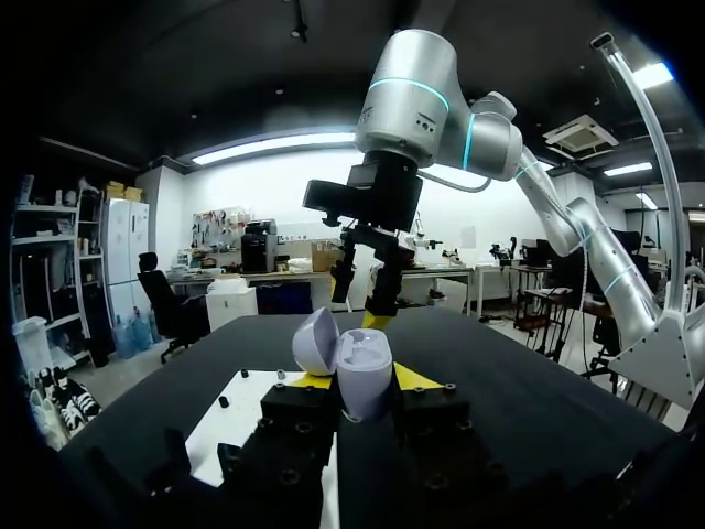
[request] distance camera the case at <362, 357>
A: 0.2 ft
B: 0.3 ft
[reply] B
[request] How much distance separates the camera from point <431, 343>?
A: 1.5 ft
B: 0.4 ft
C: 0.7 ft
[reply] A
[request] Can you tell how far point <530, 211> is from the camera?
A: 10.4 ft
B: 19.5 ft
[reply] A
